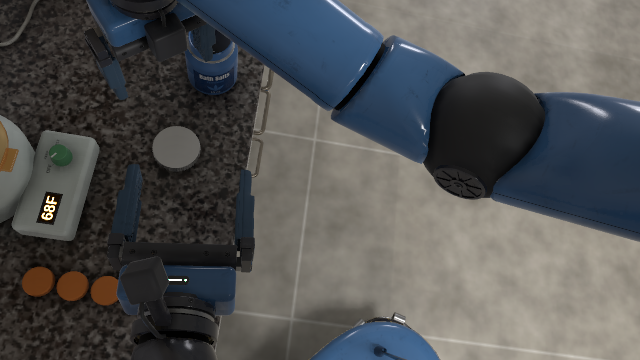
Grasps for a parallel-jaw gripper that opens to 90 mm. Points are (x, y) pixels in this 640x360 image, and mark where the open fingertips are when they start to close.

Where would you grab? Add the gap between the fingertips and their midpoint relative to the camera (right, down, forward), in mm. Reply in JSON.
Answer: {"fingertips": [[147, 156], [206, 144]], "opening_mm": 90, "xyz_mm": [-221, -46, 819]}

